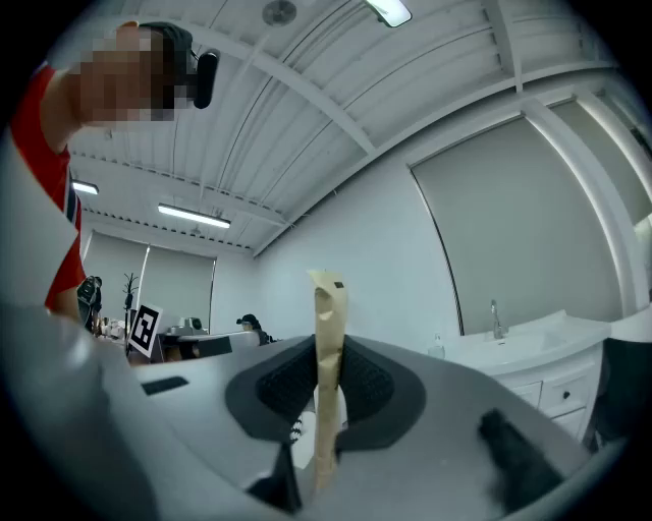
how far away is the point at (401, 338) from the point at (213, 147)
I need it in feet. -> about 9.2ft
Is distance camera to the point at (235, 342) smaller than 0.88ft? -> yes
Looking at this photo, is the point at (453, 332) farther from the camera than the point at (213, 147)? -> no
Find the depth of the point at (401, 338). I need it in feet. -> about 3.7ft
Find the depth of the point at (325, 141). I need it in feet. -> about 5.0ft
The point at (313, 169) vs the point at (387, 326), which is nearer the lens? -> the point at (387, 326)
